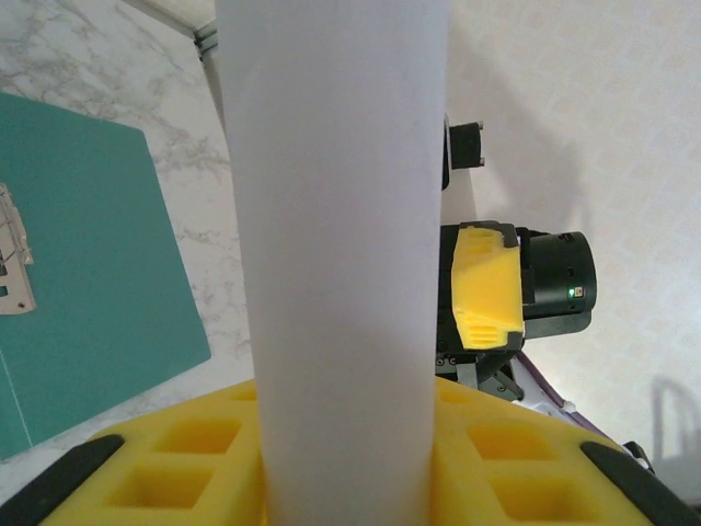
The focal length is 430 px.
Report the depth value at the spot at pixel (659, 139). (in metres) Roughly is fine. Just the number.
0.61
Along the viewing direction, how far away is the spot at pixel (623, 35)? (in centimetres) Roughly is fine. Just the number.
60
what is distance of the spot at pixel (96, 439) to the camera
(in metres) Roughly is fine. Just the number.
0.06
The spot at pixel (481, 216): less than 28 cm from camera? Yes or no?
no
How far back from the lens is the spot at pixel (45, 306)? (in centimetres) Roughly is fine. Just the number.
37
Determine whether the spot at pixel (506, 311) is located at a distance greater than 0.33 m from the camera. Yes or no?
no
